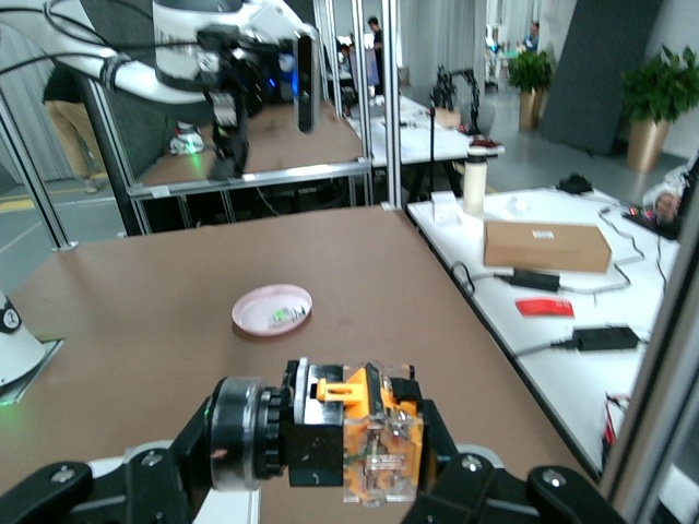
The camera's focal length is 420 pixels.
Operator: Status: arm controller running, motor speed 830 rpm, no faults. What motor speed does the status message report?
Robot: The reported motor speed is 830 rpm.
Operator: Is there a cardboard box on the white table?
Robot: Yes, there is.
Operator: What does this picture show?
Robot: A robot gripper holds a clear and orange electrical part above a brown table with a small pink plate on it, in a lab-like room.
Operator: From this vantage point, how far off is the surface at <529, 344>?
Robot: 84.3 cm
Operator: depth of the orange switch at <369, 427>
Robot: 12.2 cm
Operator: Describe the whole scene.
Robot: A black gripper in the foreground holds a part with orange and clear plastic over a brown tabletop, where a pale pink plate holds a few small items. To the right is a white table with a cardboard box, a bottle, cables and black adapters. Behind are metal frames, another robot arm, potted plants and a few people.
